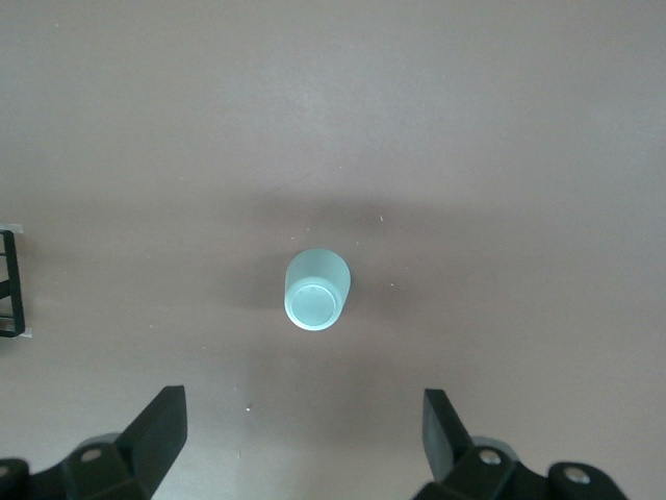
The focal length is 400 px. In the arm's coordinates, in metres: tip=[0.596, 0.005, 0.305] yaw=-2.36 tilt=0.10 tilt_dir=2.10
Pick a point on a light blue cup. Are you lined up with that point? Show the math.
Light blue cup: at (317, 281)
Spot straight below the gripper: (329, 246)
Gap right in the picture ≈ -0.011 m
Gap up in the picture ≈ -0.018 m
Picture right, in the arm's axes = (cos(yaw), sin(yaw)) = (cos(-2.36), sin(-2.36)) = (-0.710, -0.704)
Picture up, in the arm's axes = (-sin(yaw), cos(yaw)) = (0.704, -0.710)
Move = gap right × picture right + gap up × picture up = -0.011 × (-0.710, -0.704) + (-0.018) × (0.704, -0.710) = (-0.005, 0.021) m
New position = tip + move = (0.596, 0.005) + (-0.005, 0.021) = (0.591, 0.026) m
Distance to move = √((-0.005)² + 0.021²) = 0.022 m
Lined up (within 0.02 m)? 0.022 ≥ 0.02, so no
